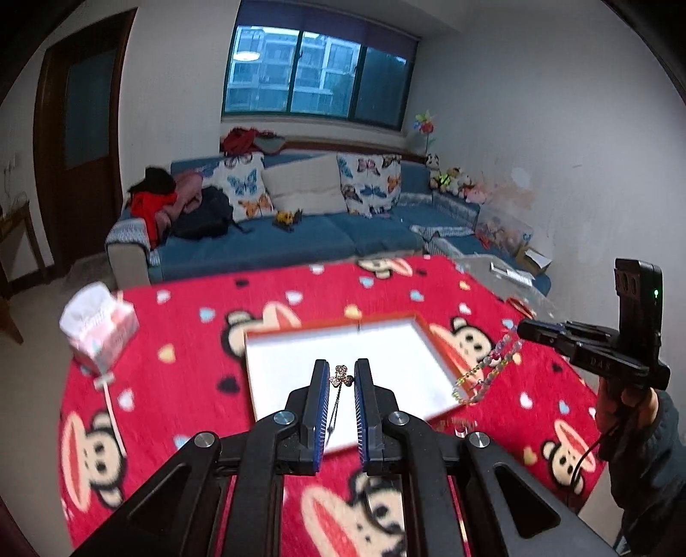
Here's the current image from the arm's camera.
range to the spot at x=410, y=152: 2.58 metres.
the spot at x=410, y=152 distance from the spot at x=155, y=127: 2.52 metres.
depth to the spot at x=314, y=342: 0.40 metres.
